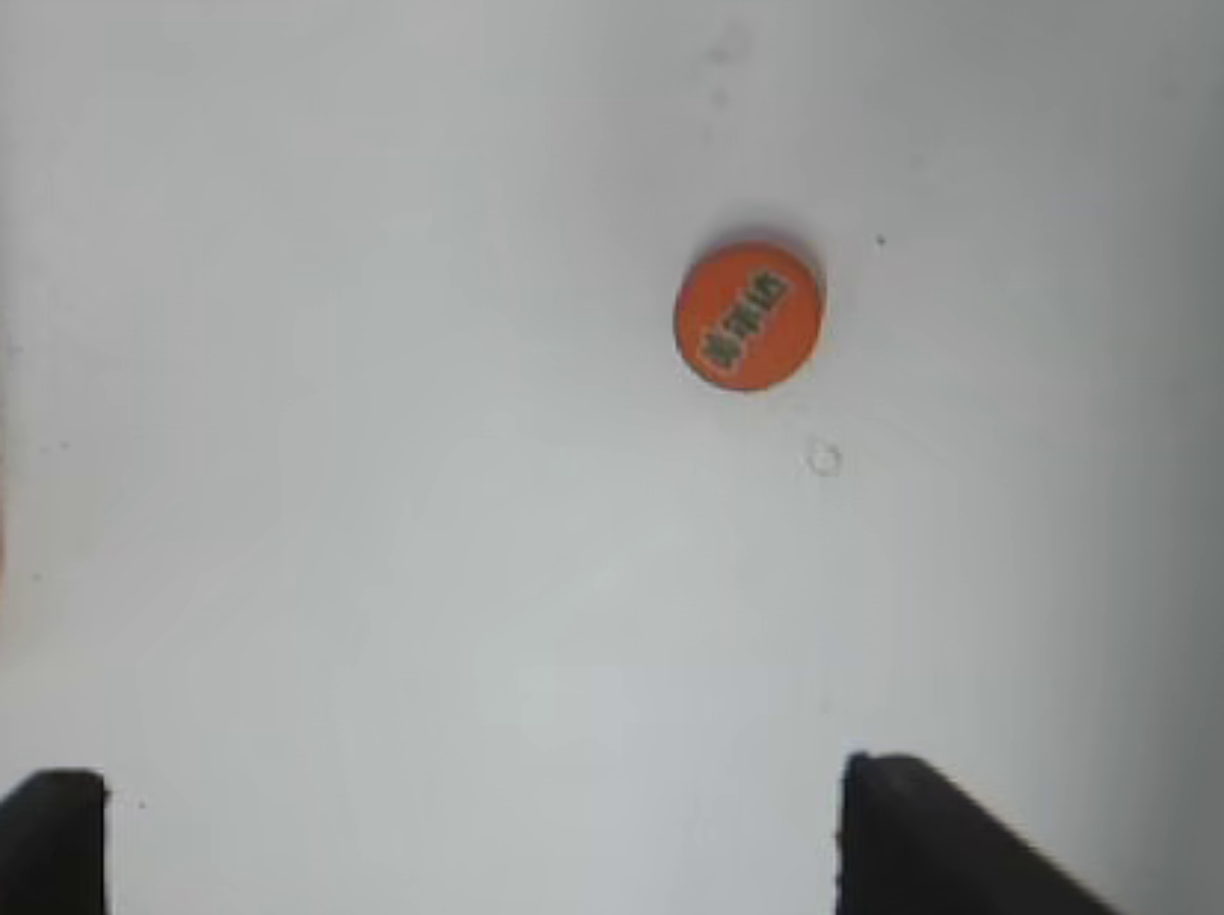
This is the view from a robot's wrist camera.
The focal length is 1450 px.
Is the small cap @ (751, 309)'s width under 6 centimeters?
Yes.
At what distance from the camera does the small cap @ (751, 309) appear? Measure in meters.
0.270
